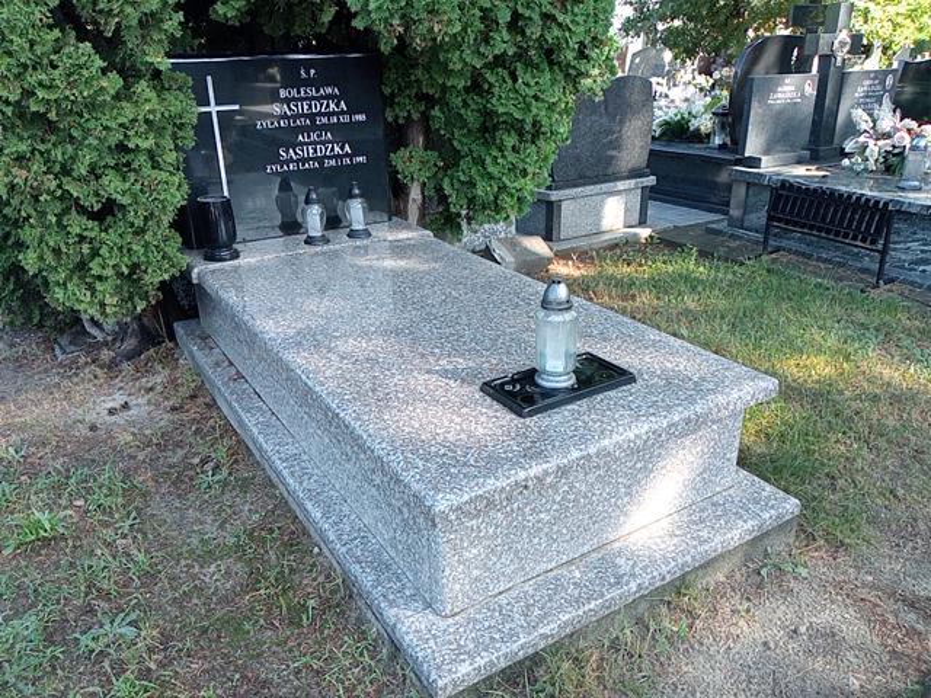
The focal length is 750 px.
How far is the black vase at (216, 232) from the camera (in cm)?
298.8
